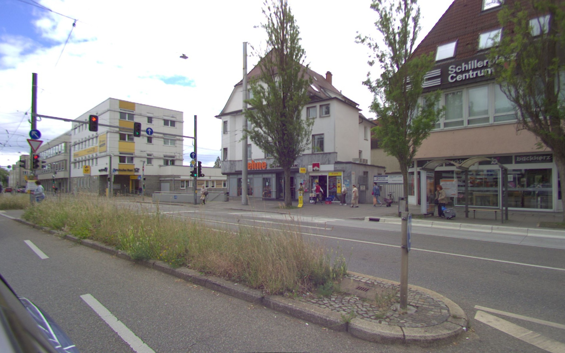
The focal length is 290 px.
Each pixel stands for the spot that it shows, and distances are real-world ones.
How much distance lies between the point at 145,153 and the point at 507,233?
4956cm

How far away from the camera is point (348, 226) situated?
11746 millimetres

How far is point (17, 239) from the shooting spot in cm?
814

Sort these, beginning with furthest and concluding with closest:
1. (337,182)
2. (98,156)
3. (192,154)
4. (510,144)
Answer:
(98,156), (192,154), (337,182), (510,144)

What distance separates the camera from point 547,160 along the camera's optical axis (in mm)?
15450

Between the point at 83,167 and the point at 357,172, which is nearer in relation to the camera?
the point at 357,172

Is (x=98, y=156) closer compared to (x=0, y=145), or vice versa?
(x=0, y=145)

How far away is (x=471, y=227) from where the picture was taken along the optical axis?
11028 mm

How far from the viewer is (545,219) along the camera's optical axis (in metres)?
13.2

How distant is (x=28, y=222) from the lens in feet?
35.2

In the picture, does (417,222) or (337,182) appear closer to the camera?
(417,222)

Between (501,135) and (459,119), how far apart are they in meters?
2.35

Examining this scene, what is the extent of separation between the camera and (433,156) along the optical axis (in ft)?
60.0

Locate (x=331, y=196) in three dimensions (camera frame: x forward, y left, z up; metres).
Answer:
(24.11, -4.35, -1.69)

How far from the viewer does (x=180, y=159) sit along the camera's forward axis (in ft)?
176

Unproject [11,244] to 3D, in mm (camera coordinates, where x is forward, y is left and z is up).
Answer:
(7409, 6723, -1704)

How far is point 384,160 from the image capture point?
42.6 meters

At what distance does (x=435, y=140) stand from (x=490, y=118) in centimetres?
295

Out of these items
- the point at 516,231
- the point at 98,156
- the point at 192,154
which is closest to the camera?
the point at 516,231

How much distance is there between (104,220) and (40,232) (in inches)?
87.3

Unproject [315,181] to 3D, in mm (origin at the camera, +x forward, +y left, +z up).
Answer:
(24883, -3130, -532)

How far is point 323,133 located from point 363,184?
5.23 m

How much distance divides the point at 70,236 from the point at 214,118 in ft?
89.4
